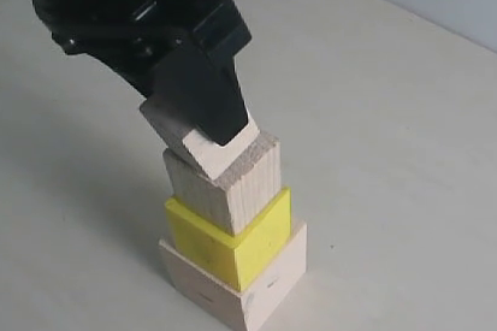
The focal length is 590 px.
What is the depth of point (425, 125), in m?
0.630
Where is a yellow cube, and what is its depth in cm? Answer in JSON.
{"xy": [236, 259], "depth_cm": 38.3}
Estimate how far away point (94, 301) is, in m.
0.503
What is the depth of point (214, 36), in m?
0.256
